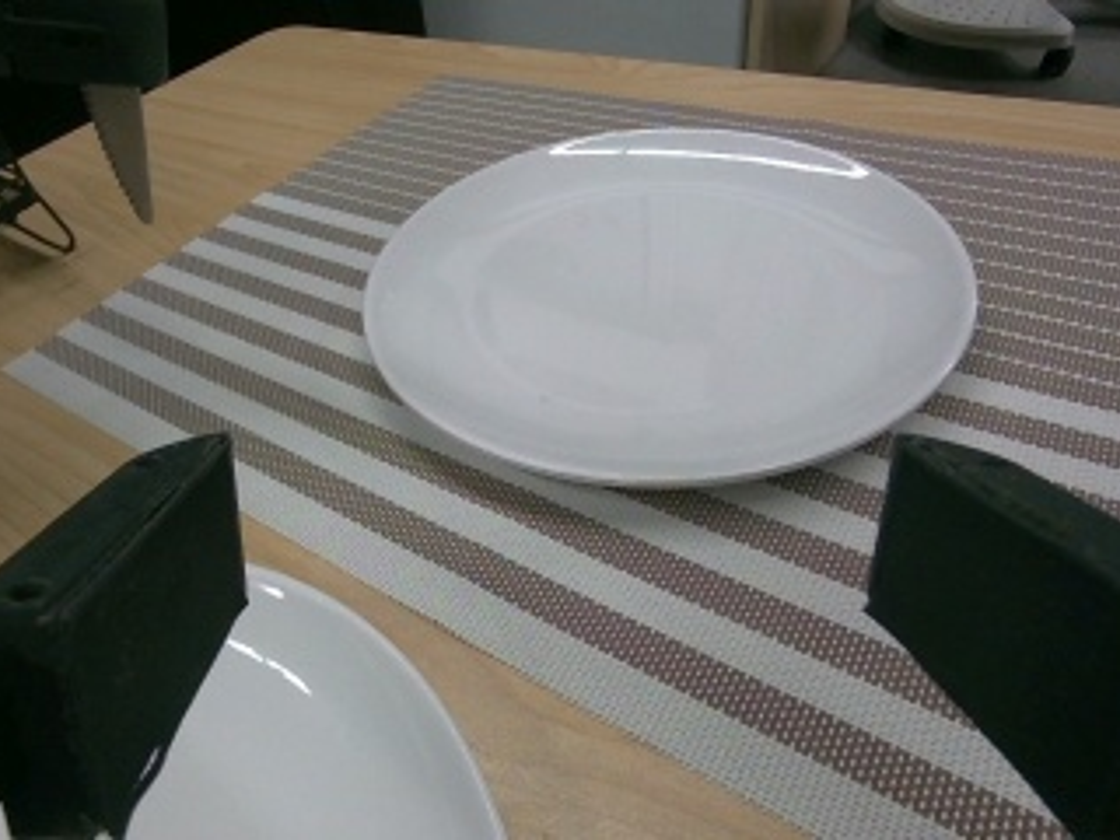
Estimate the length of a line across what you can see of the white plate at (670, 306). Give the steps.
Physical size ~ 19.3 cm
Edge pixels: (365, 308), (974, 308)
Size in the image = 974 - 365 = 609 px
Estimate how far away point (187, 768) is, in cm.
17.5
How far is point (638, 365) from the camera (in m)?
0.249
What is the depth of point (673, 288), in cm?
27.5
